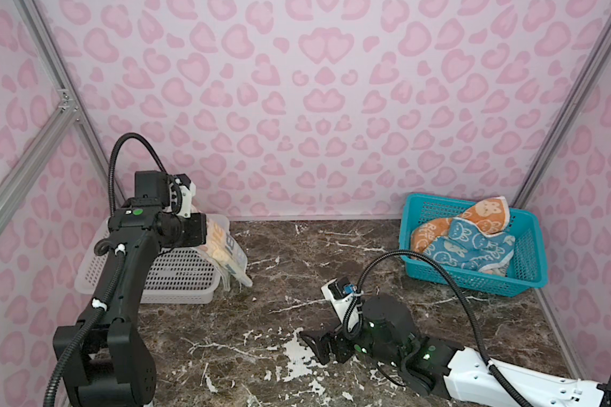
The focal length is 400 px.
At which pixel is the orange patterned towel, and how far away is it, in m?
(488, 216), 1.091 m
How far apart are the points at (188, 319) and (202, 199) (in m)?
0.386
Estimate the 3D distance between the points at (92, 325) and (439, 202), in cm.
96.1
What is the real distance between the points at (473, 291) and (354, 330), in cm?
50.7
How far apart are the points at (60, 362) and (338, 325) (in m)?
0.428
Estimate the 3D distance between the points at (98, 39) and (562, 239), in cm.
121.6
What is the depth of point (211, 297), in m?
1.035
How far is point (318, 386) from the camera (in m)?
0.898
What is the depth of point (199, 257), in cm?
86.4
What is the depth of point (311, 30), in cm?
86.5
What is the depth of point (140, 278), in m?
0.574
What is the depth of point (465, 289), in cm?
105.4
